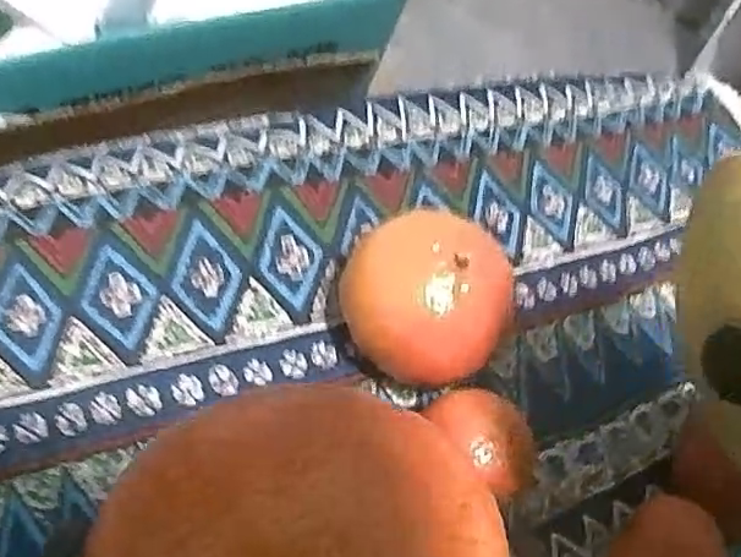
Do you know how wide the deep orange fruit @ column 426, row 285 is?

0.063 meters.

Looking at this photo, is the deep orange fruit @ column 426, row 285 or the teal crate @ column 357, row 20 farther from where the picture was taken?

The teal crate.

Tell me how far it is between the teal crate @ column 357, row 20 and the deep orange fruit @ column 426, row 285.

0.267 meters.

